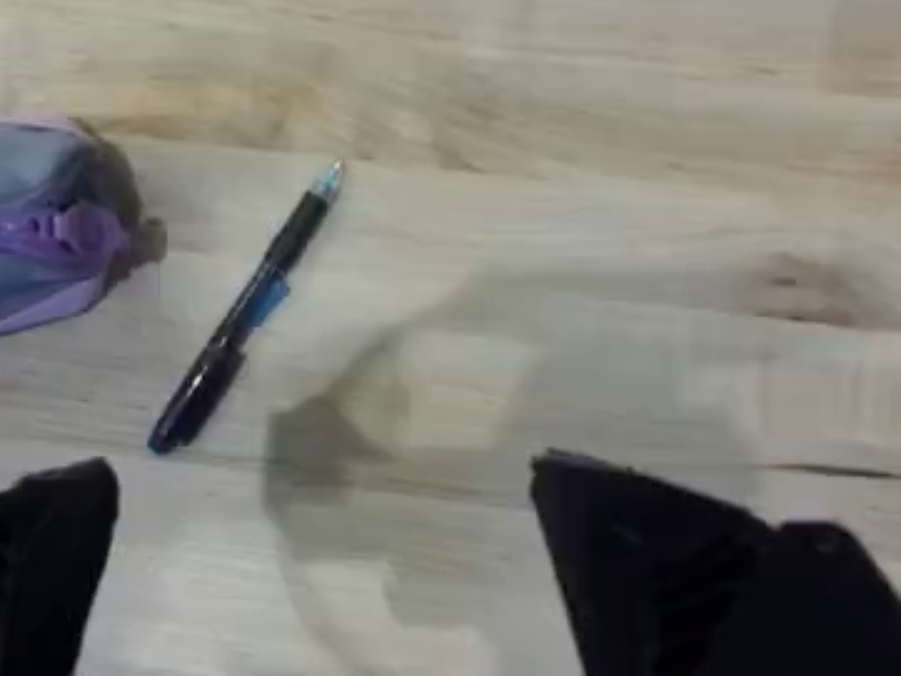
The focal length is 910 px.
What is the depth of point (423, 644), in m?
0.389
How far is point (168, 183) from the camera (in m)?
0.389
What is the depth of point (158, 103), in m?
0.387
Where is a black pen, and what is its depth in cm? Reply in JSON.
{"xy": [240, 315], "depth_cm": 38.2}
